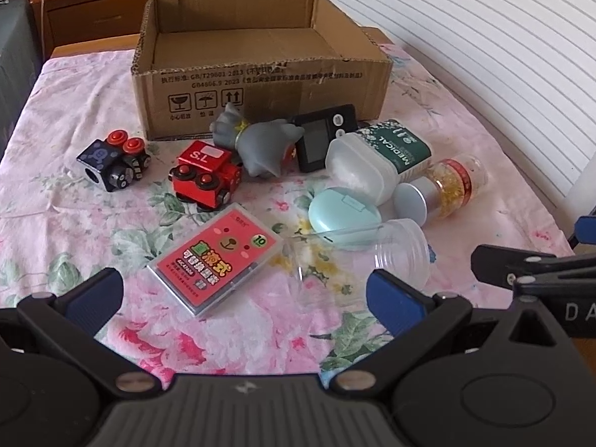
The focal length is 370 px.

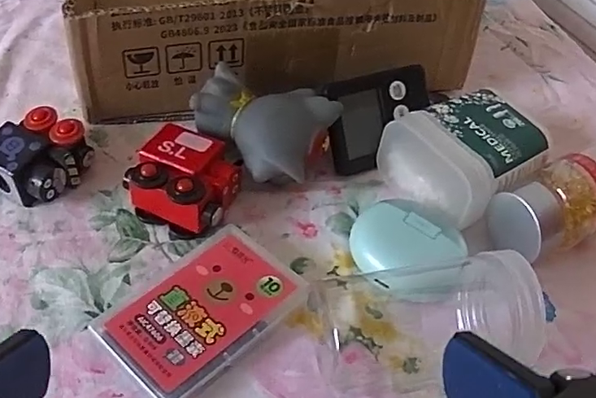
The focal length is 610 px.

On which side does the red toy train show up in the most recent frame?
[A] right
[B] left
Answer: B
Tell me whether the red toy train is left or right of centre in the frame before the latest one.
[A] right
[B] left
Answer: B
